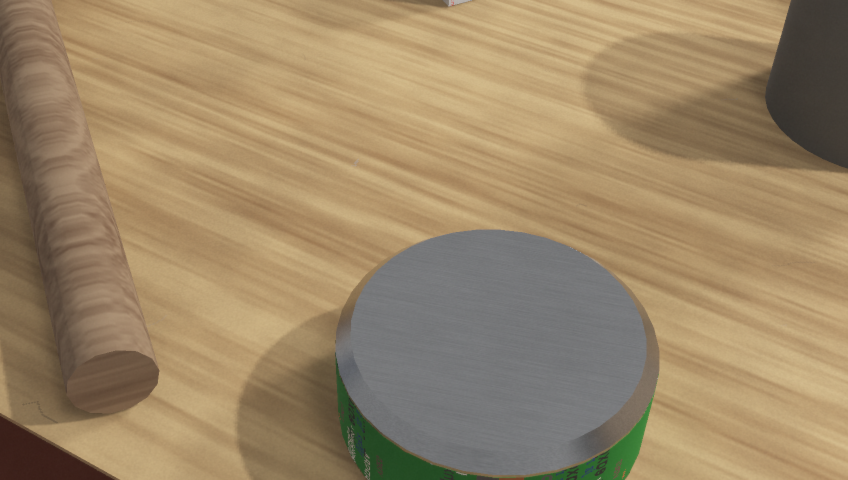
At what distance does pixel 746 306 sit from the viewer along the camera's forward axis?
1.125 feet

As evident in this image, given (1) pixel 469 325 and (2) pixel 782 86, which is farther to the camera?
(2) pixel 782 86

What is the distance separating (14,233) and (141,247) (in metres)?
0.043

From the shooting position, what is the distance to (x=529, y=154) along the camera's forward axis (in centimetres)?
39.6

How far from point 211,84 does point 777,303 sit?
0.223 m

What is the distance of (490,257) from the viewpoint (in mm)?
306

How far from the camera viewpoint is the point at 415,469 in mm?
266

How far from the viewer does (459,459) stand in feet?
0.851

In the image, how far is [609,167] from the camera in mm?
391

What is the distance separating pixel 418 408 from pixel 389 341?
2.3 cm

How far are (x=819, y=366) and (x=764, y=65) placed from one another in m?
0.158

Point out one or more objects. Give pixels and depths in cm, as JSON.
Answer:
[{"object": "can", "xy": [494, 363], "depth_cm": 27.8}]

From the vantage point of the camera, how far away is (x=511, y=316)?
0.290 meters

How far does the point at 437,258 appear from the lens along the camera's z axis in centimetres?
30.5

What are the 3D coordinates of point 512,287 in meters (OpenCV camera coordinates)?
(0.024, 0.013, 0.298)

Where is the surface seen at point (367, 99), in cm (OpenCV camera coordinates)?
(-2.1, -5.3, 41.8)

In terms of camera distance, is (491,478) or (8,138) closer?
(491,478)

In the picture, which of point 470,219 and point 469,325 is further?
point 470,219
